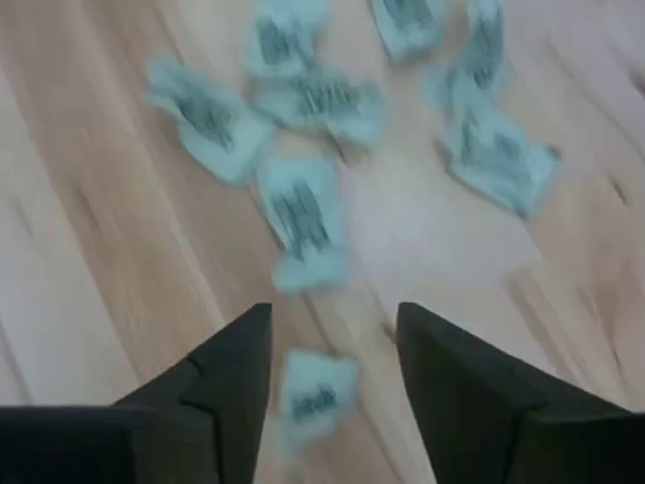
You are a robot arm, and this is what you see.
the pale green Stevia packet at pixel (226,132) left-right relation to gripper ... left
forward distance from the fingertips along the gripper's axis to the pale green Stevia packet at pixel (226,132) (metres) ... 0.105
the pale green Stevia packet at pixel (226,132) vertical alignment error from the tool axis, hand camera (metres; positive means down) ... -0.034
